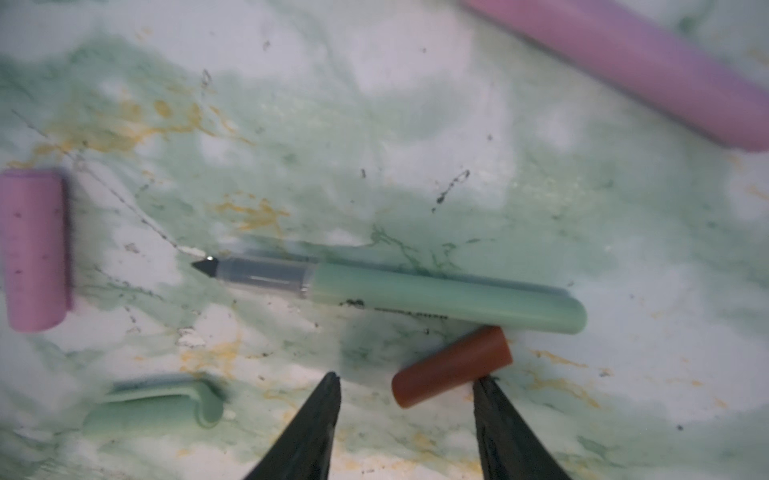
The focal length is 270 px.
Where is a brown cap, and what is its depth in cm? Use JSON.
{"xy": [479, 354], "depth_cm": 8.5}
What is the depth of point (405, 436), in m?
0.11
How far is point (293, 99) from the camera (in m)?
0.07
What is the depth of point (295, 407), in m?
0.11
